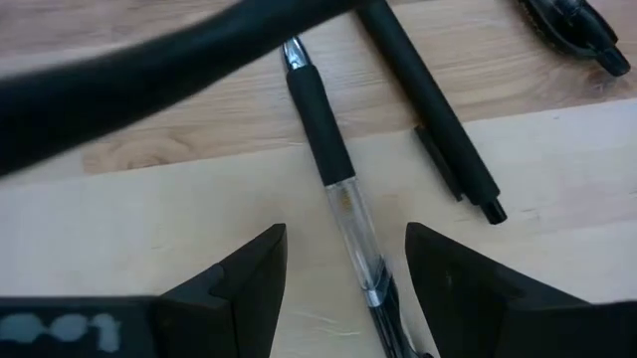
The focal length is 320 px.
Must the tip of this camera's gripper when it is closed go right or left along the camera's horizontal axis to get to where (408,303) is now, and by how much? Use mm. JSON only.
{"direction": "right", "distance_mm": 24}

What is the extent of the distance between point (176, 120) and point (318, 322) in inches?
3.58

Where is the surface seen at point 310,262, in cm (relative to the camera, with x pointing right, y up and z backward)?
(-0.4, -3.0, -12.0)

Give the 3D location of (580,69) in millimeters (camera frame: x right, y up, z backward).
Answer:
(95, 41, -117)

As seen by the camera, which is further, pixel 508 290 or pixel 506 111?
pixel 506 111

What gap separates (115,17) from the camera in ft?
0.360

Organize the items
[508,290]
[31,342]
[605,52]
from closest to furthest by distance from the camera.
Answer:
[31,342]
[508,290]
[605,52]

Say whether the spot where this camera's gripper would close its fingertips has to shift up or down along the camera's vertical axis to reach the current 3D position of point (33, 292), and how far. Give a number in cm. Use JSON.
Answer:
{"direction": "down", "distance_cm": 2.2}

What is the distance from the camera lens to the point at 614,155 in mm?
120

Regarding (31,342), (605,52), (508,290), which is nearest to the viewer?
(31,342)

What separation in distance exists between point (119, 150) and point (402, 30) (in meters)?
0.107

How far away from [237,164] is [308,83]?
0.038 meters

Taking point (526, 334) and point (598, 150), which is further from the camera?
point (598, 150)

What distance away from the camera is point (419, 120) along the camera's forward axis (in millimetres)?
117

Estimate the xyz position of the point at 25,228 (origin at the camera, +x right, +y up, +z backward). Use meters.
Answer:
(-0.107, -0.017, -0.115)

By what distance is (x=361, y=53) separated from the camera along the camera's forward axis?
0.114 m

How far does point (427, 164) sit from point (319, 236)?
4.7 cm

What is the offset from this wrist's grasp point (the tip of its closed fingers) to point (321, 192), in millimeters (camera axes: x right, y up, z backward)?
(-10, 15, -8)

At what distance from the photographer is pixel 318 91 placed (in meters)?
0.110

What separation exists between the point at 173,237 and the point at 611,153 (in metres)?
0.166

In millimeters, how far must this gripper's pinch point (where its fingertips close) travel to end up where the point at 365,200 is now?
17

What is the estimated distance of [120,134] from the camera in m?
0.113

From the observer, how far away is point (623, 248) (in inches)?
4.86

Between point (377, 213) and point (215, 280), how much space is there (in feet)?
0.225

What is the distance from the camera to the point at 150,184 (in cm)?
11.5

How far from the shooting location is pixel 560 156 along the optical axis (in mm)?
119
